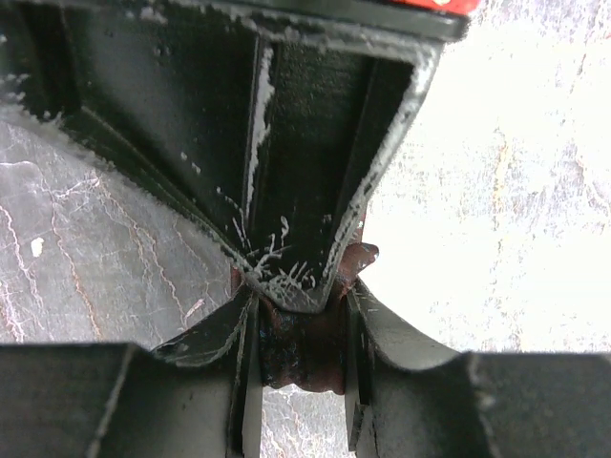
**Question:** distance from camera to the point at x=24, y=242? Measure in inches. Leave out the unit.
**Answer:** 5.8

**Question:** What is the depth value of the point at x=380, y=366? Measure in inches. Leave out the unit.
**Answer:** 2.5

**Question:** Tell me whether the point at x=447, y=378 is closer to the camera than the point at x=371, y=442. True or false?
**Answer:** True.

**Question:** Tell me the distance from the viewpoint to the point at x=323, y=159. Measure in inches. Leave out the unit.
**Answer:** 3.0

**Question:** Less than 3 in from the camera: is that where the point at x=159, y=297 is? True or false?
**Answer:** False.

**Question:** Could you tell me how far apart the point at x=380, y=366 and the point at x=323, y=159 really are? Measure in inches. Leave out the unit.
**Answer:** 1.6

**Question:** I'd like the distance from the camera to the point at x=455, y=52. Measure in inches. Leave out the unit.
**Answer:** 5.6

